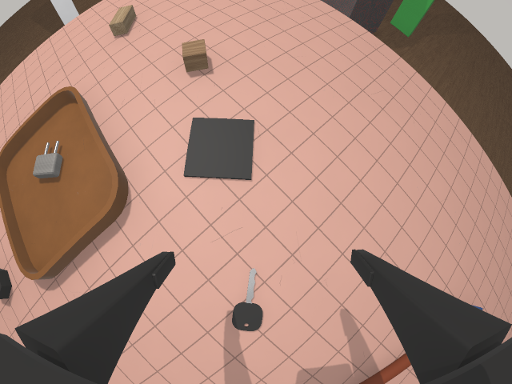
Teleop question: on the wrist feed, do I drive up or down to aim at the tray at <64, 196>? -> up
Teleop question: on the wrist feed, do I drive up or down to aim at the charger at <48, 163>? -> up
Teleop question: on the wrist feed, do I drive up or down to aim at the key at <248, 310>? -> down
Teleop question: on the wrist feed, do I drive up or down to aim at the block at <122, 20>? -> up
